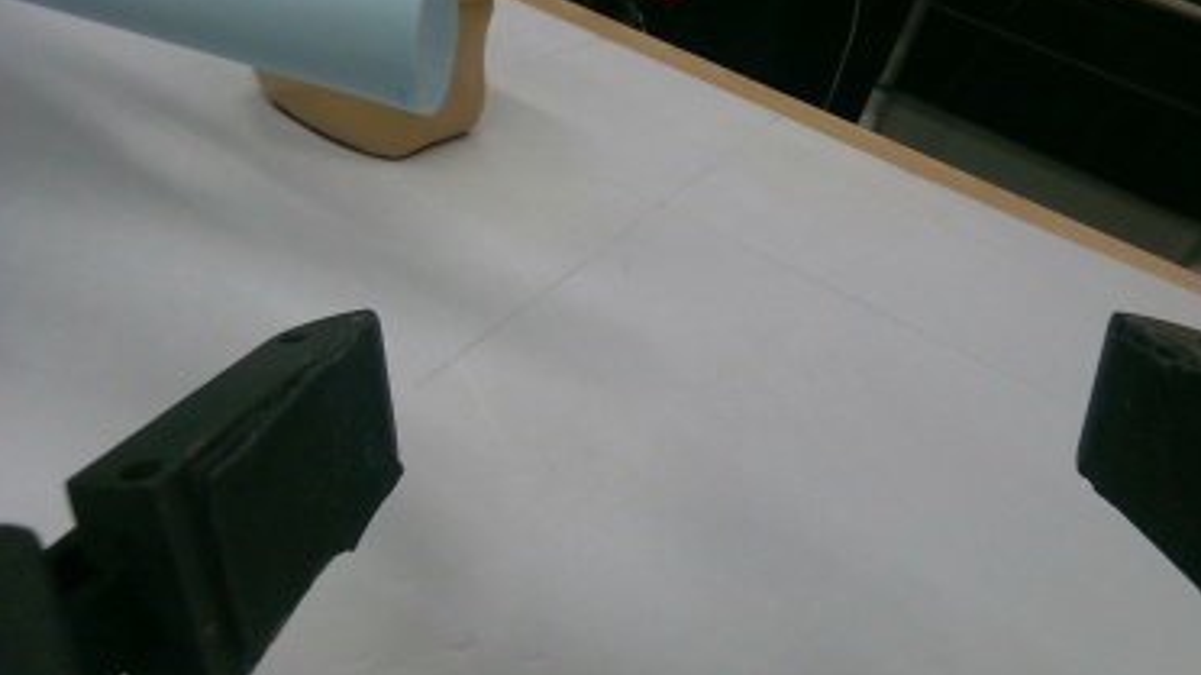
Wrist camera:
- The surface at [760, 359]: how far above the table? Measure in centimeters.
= 0.0
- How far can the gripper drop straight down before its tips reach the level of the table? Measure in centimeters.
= 6.4
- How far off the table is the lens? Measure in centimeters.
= 13.4
